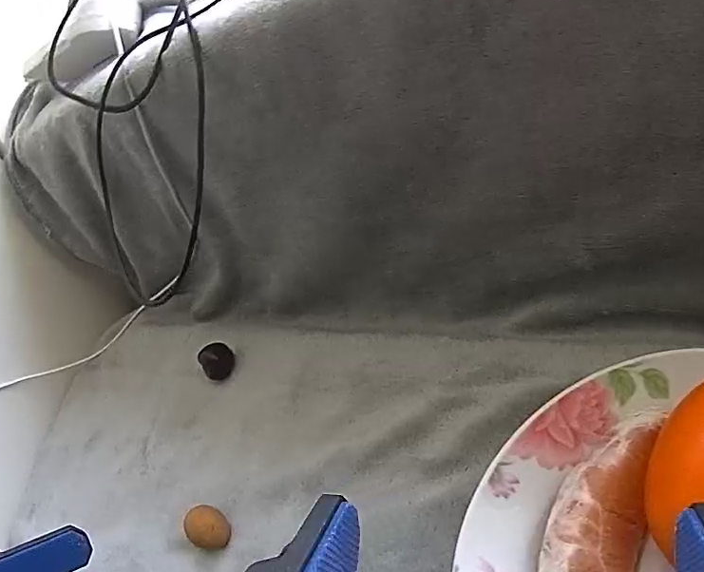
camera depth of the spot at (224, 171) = 343 mm
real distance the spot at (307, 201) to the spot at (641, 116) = 189 mm
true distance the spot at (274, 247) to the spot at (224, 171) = 68 mm
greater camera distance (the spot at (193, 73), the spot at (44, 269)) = the spot at (44, 269)
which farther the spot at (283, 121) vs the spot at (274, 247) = the spot at (274, 247)
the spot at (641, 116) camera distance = 195 mm
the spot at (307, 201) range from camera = 330 mm
